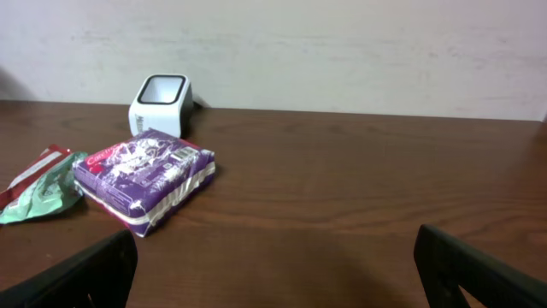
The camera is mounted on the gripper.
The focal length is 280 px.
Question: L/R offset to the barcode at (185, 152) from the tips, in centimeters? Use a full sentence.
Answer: With respect to the gripper tips, the lateral displacement of the barcode at (185, 152) is 10.8 cm to the left.

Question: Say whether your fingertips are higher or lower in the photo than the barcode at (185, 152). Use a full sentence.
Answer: In the photo, the fingertips appear lower than the barcode at (185, 152).

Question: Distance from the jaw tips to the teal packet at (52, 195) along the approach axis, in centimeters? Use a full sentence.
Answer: Only counting the approach direction, the teal packet at (52, 195) is forward of the fingertip plane by 18.2 cm.

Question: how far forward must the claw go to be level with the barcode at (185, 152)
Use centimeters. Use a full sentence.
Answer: Looking down the gripper's axis, the fingertips are behind the barcode at (185, 152) by 24.1 cm.

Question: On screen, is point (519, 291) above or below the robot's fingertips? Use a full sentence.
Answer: Point (519, 291) appears below the robot's fingertips in the shot.

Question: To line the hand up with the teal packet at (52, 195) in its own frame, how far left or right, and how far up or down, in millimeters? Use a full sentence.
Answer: To center the teal packet at (52, 195) on the tool axis, the gripper moves 242 mm to the left and 97 mm down.

